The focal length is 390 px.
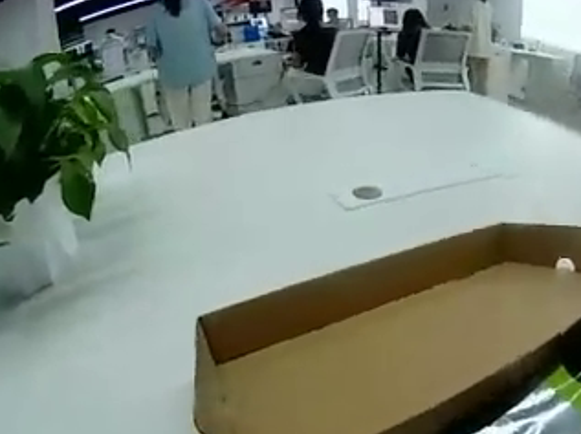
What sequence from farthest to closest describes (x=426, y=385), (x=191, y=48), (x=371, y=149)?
(x=191, y=48) > (x=371, y=149) > (x=426, y=385)

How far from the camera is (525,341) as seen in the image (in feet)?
0.587

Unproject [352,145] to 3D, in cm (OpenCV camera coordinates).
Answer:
(11.3, -13.5, 70.9)

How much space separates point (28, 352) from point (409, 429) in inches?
15.85

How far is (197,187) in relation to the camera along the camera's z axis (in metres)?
0.625

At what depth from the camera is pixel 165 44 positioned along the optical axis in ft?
7.810

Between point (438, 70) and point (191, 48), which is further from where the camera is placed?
point (438, 70)

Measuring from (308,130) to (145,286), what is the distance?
52.1cm

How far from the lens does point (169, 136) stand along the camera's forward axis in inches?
37.52

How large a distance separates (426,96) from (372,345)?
101.6 cm

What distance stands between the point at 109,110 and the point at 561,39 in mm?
5109

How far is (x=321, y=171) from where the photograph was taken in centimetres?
61.9

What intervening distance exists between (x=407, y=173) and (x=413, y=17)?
9.536ft

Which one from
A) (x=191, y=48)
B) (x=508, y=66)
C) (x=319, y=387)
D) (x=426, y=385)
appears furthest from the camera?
(x=508, y=66)

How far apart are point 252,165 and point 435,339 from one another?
50.8 centimetres

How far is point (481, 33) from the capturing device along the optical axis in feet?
9.193

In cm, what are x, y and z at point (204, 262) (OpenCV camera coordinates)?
(-9.9, 5.0, 43.3)

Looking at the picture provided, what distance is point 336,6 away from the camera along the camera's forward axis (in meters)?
5.122

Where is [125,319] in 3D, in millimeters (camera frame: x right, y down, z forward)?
(-174, 98, 367)

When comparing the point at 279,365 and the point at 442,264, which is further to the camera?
the point at 442,264

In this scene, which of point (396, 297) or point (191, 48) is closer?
point (396, 297)

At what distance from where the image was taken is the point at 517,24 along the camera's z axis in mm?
4075

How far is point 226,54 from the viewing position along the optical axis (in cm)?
318.0
